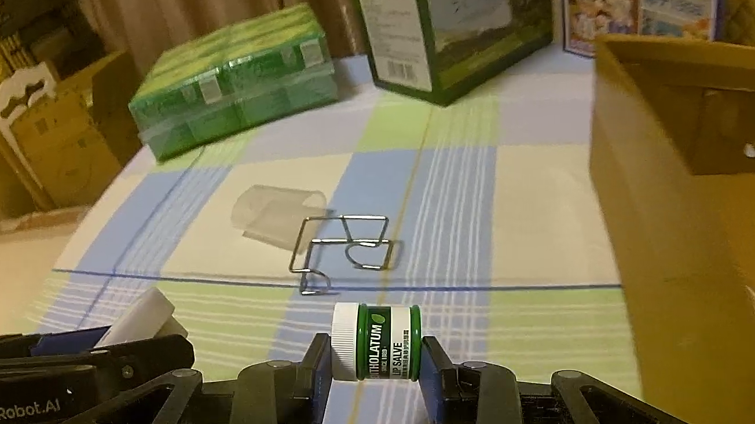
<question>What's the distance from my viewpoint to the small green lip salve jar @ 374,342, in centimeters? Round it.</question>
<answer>14 cm</answer>
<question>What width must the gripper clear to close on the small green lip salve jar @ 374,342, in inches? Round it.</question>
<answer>1 in</answer>
